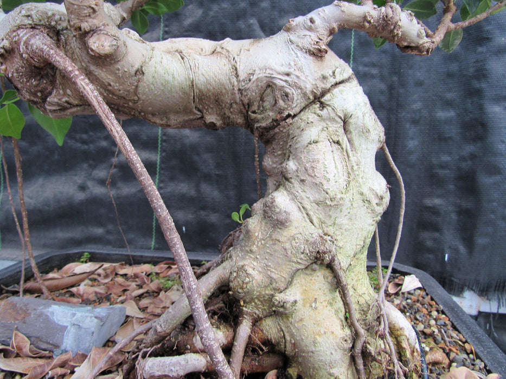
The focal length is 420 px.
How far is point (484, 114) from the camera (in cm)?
66.7
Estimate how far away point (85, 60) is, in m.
0.38
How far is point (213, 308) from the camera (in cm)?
41.2
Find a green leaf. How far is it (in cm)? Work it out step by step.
Position in the image: (52, 124)
Edge pixels: (28, 108), (66, 134)
Apparent size = sqrt((66 - 28)**2 + (134 - 108)**2) = 46 px
Physical size ~ 5.8 cm
Depth = focal length * physical size / apparent size = 420 * 5.8 / 46 = 53.0 cm
